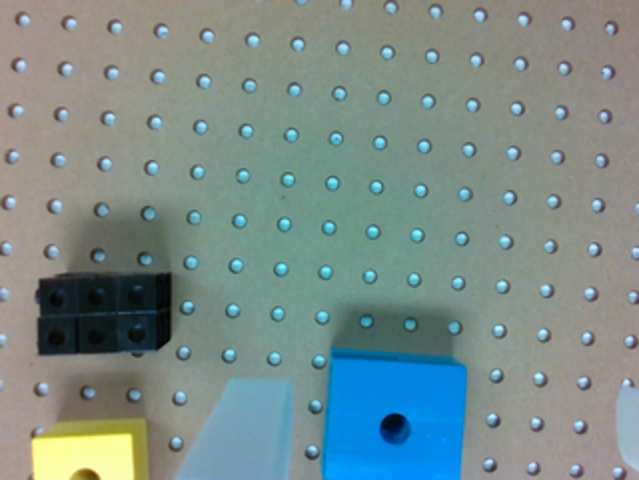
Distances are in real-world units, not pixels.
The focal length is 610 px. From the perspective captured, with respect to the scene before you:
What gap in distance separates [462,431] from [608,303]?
11.6 centimetres

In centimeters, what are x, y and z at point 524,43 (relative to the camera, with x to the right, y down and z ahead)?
(11.5, -11.1, 35.1)

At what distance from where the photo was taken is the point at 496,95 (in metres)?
0.350

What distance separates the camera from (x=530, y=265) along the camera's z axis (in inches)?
13.83

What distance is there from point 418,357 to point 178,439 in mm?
142

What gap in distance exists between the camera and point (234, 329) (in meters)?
0.345

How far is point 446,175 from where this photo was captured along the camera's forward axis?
349 mm

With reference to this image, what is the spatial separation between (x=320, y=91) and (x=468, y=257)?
0.126m

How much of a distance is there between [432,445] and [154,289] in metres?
0.163

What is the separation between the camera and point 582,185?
1.157 feet

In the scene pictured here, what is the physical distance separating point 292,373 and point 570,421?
161 millimetres

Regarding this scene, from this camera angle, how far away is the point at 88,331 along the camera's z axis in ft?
1.000

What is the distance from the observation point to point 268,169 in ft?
1.133

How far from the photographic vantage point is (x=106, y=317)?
305mm

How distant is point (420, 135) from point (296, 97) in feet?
0.241

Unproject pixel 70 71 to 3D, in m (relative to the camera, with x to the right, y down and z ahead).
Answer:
(-0.138, -0.093, 0.342)

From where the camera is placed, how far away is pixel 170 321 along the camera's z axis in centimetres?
34.1

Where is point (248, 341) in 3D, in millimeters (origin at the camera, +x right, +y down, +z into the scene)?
(-41, 58, 346)
